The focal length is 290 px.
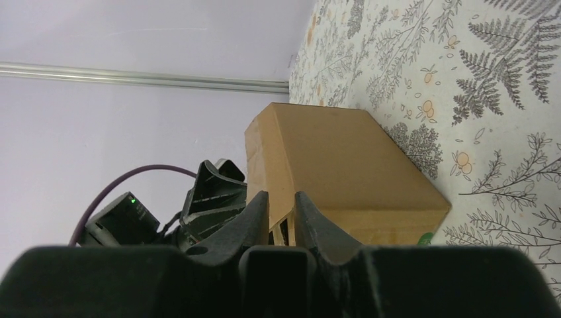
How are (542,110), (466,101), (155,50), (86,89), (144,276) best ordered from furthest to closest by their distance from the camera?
(86,89) → (155,50) → (466,101) → (542,110) → (144,276)

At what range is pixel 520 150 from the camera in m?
0.162

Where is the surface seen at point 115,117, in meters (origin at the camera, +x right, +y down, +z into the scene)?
(-0.501, -0.133, 0.848)

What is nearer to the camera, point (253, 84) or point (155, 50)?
point (155, 50)

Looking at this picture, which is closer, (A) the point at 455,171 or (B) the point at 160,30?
(A) the point at 455,171

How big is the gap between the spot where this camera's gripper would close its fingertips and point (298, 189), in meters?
0.053

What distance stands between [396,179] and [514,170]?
7.9 centimetres

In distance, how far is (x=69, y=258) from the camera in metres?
0.033

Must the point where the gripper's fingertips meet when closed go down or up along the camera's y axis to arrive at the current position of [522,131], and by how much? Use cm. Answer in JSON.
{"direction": "up", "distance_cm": 3.6}

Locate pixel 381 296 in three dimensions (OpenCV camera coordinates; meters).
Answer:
(0.010, 0.014, 0.030)

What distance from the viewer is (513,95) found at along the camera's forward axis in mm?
167

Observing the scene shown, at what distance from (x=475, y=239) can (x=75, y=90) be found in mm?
1033

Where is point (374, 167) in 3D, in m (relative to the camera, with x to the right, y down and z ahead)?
(0.076, 0.004, 0.241)

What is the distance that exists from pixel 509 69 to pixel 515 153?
51 mm

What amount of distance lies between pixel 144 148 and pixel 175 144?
0.088 metres

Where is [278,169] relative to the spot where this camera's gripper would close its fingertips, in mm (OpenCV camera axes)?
(-3, -12, 82)

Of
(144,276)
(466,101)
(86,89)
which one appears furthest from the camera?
(86,89)

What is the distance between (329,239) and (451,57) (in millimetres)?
202

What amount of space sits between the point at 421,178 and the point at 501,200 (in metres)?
0.067

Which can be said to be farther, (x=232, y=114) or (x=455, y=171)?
(x=232, y=114)

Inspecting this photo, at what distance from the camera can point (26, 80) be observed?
2.724ft

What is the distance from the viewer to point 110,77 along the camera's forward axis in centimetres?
85.5

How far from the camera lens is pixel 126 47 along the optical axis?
757mm

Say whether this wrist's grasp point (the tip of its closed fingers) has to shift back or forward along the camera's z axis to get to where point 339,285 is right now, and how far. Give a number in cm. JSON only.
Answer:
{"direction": "back", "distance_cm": 10.4}

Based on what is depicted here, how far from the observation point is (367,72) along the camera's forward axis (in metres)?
0.355

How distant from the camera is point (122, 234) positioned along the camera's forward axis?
301 mm

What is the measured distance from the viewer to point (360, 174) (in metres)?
0.227
